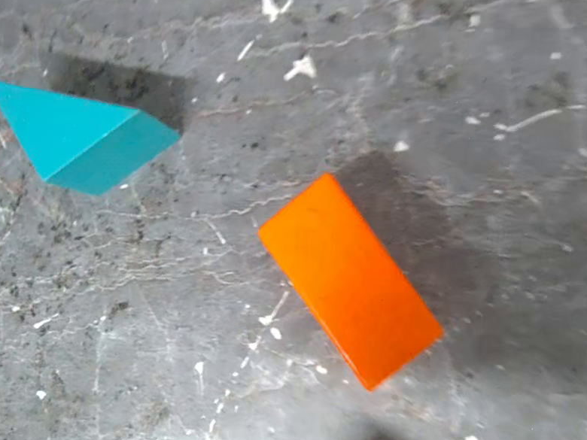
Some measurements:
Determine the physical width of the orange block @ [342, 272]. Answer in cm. About 2.9 cm, judging by the image.
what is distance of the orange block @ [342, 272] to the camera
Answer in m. That's 0.158 m.
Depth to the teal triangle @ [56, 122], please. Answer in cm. Approximately 16.6 cm.
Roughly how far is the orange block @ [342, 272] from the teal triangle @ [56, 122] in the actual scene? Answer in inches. Around 4.1 in.
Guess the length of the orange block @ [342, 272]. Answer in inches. It measures roughly 2.3 in.
